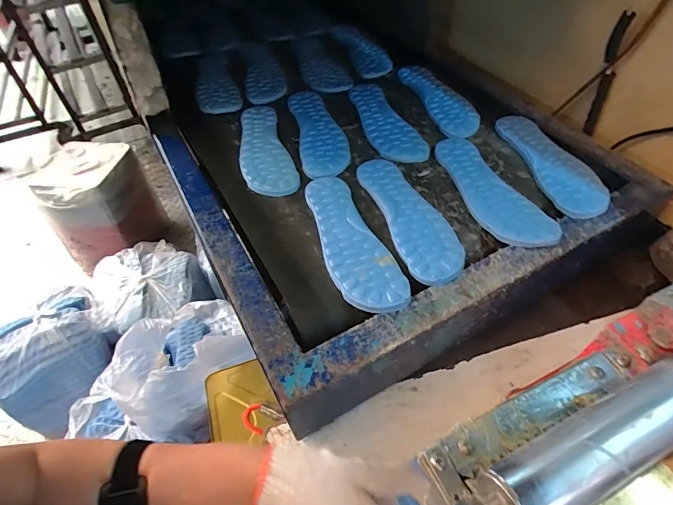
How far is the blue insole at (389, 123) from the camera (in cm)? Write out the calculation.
Edges: (353, 87), (419, 162)
Actual size ≈ 17.6 cm
Size in pixels = sqrt((419 - 353)^2 + (162 - 87)^2) = 100 px
Focal length ≈ 410 px
Distance = focal length * actual size / size in pixels = 410 * 17.6 / 100 = 72.2 cm
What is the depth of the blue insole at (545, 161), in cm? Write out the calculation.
Edges: (502, 117), (600, 215)
Actual size ≈ 20.8 cm
Size in pixels = sqrt((600 - 502)^2 + (215 - 117)^2) = 139 px
Distance = focal length * actual size / size in pixels = 410 * 20.8 / 139 = 61.4 cm
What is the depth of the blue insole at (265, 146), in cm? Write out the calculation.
Edges: (247, 108), (280, 197)
Actual size ≈ 15.2 cm
Size in pixels = sqrt((280 - 247)^2 + (197 - 108)^2) = 95 px
Distance = focal length * actual size / size in pixels = 410 * 15.2 / 95 = 65.6 cm
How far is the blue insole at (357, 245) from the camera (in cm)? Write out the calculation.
Edges: (309, 181), (391, 311)
Actual size ≈ 19.8 cm
Size in pixels = sqrt((391 - 309)^2 + (311 - 181)^2) = 154 px
Distance = focal length * actual size / size in pixels = 410 * 19.8 / 154 = 52.7 cm
